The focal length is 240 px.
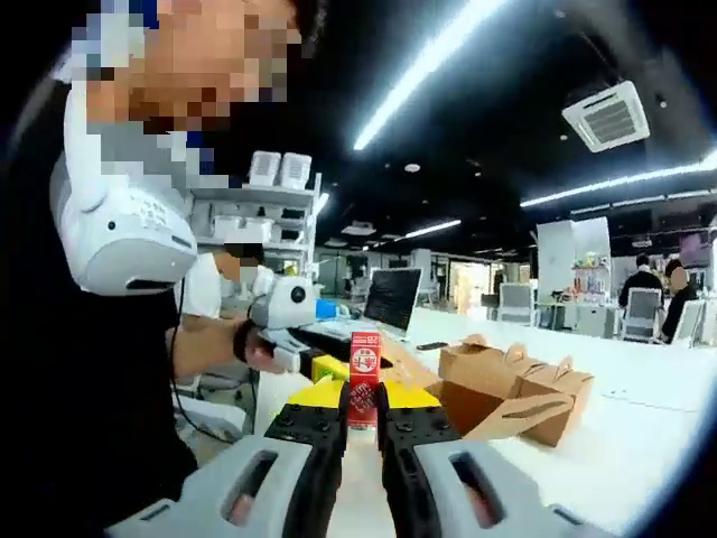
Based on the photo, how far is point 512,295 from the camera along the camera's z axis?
236.1cm

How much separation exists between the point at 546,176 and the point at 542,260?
6.581 ft

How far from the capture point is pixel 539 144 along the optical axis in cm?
187.2

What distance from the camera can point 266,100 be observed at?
6.044 ft

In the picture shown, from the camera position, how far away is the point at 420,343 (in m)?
0.753

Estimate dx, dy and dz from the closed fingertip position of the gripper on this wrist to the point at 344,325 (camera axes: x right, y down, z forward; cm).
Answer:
(-9.1, 17.8, 85.3)

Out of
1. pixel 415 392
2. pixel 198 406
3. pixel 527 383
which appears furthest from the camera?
pixel 198 406

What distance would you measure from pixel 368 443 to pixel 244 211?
12.843ft

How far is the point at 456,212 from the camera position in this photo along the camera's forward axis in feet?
14.763

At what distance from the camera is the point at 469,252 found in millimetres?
5193

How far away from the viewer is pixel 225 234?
2038 millimetres

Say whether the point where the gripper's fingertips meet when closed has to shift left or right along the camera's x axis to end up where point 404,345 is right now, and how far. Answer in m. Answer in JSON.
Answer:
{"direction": "right", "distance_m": 0.120}

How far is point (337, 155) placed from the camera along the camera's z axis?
3015 mm

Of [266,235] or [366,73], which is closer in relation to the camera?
[366,73]

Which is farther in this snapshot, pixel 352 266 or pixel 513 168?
pixel 352 266

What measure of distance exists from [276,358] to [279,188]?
2.201 metres

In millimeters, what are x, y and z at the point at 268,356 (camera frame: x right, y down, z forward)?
(-114, 104, 254)

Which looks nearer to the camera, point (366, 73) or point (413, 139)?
point (366, 73)

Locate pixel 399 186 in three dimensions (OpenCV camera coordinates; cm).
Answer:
(61.6, -143.7, 384.1)

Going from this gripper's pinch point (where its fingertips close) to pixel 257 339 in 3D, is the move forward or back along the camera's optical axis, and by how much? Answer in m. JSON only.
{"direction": "forward", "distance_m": 0.141}

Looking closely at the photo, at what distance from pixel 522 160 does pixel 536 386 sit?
3.216m

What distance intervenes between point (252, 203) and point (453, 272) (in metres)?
4.512

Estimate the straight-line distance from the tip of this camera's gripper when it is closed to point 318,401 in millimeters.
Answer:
53

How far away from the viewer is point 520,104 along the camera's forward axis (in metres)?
1.435

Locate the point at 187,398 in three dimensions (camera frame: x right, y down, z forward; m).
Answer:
(-0.398, 0.290, 0.364)

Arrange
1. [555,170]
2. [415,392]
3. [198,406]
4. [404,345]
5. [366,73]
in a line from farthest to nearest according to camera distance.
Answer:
[555,170] > [366,73] > [404,345] > [198,406] > [415,392]

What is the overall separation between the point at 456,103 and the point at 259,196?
2243mm
